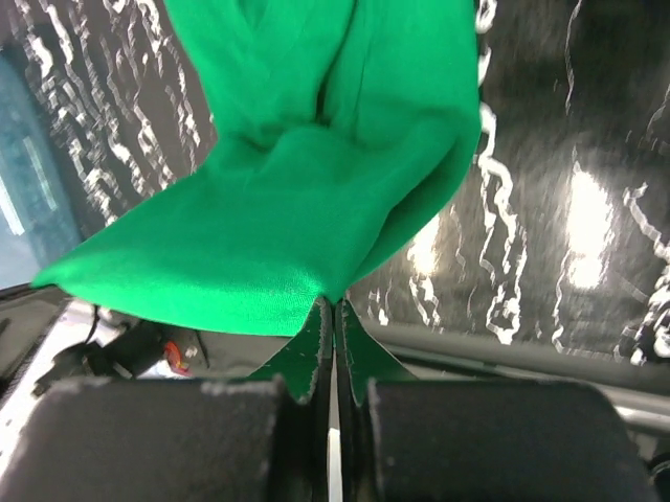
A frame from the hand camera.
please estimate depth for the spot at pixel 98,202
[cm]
52.8 centimeters

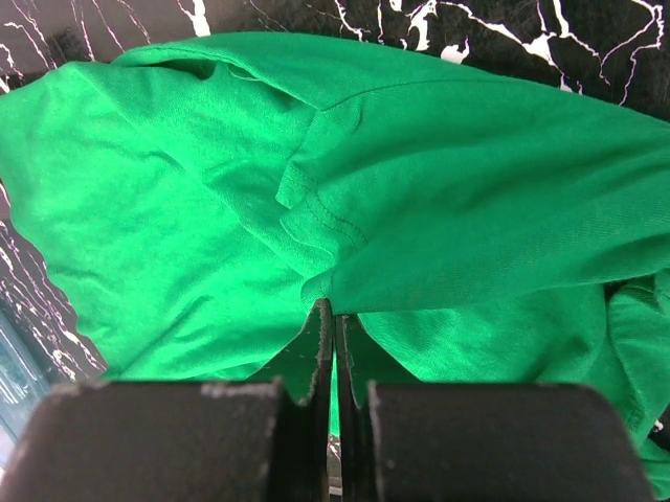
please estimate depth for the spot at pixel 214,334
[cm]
32.7 centimeters

